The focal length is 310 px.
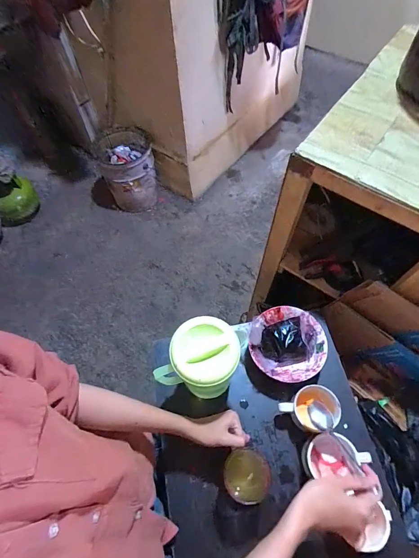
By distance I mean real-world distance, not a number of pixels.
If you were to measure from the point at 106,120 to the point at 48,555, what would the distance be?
6.193 ft

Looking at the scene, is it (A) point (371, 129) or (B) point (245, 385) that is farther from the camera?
(B) point (245, 385)

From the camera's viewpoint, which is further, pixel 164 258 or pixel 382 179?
pixel 164 258

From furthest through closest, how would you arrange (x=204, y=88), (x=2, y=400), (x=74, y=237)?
1. (x=74, y=237)
2. (x=204, y=88)
3. (x=2, y=400)

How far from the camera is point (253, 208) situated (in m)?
1.735

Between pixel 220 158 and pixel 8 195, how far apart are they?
3.970ft

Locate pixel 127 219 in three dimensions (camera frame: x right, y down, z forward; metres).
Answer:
(-0.470, -0.341, 1.782)

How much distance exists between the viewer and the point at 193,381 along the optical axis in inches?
18.41

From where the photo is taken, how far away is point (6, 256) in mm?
1758

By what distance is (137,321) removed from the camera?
4.917 feet

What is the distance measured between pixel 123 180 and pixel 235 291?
814 millimetres

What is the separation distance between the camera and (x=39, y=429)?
0.957ft

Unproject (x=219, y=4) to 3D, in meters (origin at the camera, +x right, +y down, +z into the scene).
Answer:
(0.039, -1.120, 1.270)

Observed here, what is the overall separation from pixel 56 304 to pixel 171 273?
0.597m

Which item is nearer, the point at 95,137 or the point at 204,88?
the point at 204,88

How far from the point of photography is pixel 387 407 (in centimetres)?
72.9

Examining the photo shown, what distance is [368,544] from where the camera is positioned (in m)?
0.470

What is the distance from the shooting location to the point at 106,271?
5.419 ft

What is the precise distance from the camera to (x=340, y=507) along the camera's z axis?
0.391 meters

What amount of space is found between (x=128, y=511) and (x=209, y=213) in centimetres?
152.3

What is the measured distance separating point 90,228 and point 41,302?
1.626 feet

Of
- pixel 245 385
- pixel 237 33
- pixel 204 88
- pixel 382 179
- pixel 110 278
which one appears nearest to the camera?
pixel 382 179

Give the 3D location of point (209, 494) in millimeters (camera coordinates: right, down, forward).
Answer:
(0, 390, 564)
